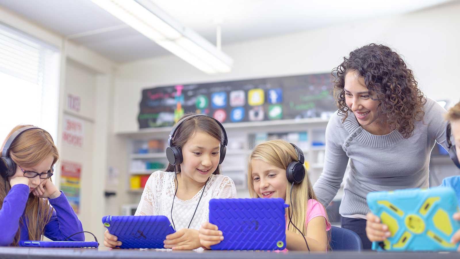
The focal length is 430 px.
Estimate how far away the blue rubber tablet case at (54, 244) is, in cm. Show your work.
Opposite edges: (20, 244), (98, 244)
Real span ~ 24.5 cm
Span in pixels = 98 - 20 = 78 px
Distance from the camera = focal length * real span / span in pixels = 430 * 24.5 / 78 = 135.1 cm
